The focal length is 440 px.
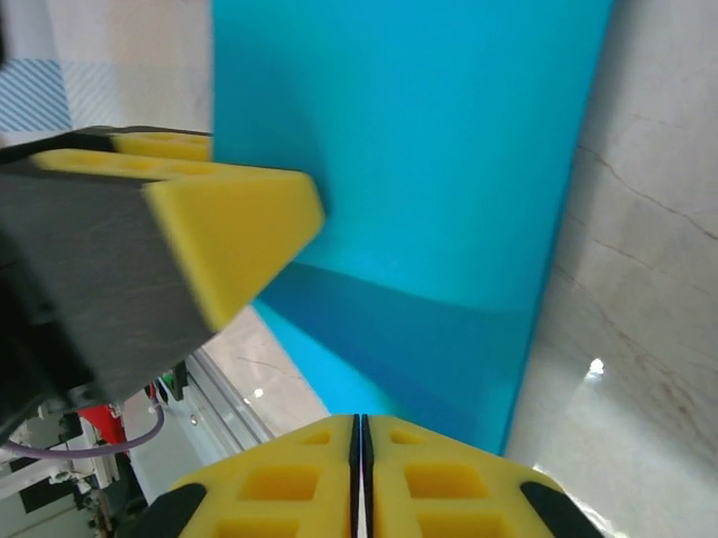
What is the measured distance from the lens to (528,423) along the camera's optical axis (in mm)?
114

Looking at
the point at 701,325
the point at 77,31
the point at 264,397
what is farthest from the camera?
the point at 77,31

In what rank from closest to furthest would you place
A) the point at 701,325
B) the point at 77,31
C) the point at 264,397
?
the point at 701,325
the point at 264,397
the point at 77,31

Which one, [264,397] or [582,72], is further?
[264,397]

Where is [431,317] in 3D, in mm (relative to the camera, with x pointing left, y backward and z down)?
(-20, -114, 12)

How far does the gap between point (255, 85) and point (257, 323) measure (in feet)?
0.479

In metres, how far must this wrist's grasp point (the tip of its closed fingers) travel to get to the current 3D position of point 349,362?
0.042

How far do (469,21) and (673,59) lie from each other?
0.037 m

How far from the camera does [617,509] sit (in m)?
0.100

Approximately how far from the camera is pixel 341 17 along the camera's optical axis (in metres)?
0.101

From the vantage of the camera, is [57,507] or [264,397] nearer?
[264,397]

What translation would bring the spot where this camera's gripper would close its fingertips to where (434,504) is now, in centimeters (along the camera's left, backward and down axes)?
(-0.9, 3.5, -0.4)

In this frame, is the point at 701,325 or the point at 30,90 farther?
the point at 30,90

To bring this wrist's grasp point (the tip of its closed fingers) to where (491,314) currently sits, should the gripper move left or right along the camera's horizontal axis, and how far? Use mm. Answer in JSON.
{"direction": "right", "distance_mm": 32}

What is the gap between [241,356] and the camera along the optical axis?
0.266m

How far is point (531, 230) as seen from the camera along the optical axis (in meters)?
0.096

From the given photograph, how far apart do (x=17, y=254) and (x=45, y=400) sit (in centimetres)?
4.3

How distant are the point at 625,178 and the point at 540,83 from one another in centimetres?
2.5

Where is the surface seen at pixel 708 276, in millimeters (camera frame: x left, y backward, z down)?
(-62, -77, 1)

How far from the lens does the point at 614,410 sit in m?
0.095

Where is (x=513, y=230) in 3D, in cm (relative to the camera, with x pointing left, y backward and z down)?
(-3.5, -9.7, -0.9)

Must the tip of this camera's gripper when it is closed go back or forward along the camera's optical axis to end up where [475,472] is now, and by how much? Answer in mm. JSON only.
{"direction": "back", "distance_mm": 26}

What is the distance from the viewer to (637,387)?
9.0 cm

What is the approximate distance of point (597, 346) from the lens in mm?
95

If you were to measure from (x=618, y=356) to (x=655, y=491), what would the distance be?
1.17 inches

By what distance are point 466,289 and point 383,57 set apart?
5.7 centimetres

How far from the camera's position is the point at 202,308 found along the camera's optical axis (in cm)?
9.6
